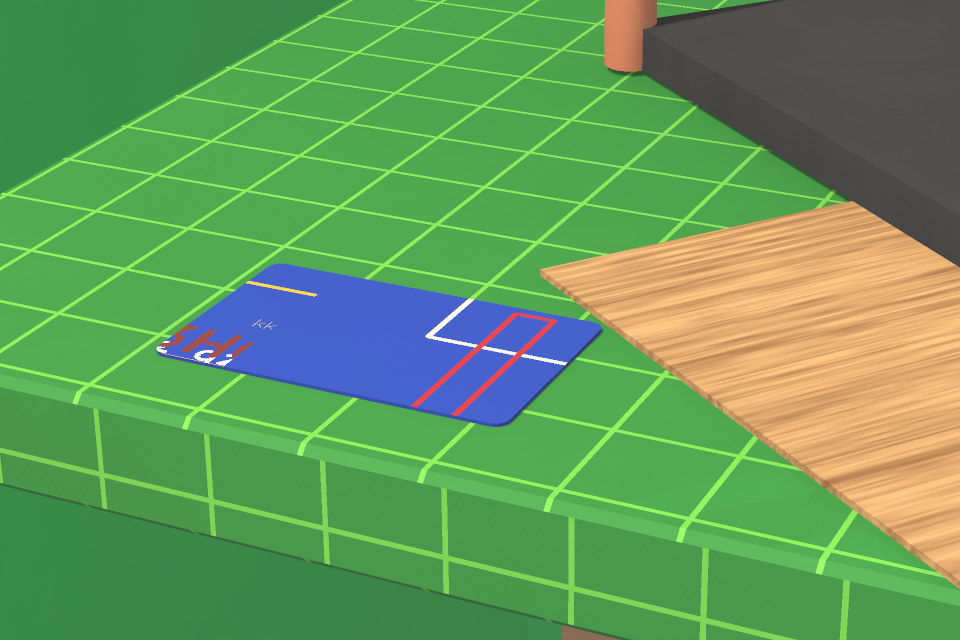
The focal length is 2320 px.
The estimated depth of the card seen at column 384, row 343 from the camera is 20.2 in.
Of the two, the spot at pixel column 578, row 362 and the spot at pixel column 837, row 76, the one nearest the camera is the spot at pixel column 578, row 362.
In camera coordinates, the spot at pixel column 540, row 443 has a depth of 18.6 in.
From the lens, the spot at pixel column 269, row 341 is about 20.3 in away.
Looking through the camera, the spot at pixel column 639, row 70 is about 26.6 in away.
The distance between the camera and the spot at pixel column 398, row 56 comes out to 27.4 in.
